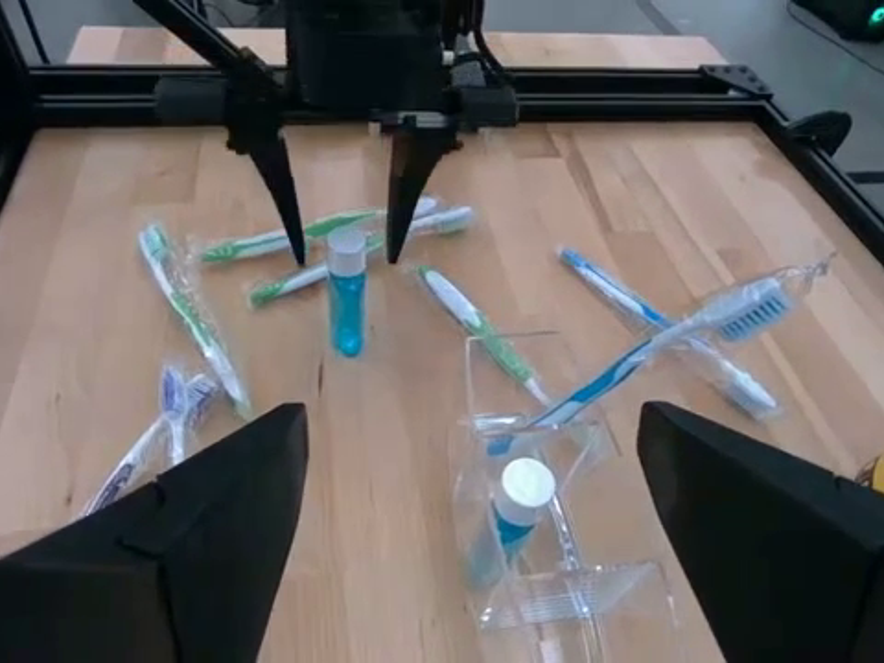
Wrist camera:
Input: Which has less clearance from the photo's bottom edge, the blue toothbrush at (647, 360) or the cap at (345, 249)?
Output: the blue toothbrush
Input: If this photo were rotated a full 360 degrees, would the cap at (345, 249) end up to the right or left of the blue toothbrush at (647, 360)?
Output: left
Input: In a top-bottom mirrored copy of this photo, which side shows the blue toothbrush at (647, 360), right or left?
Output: right
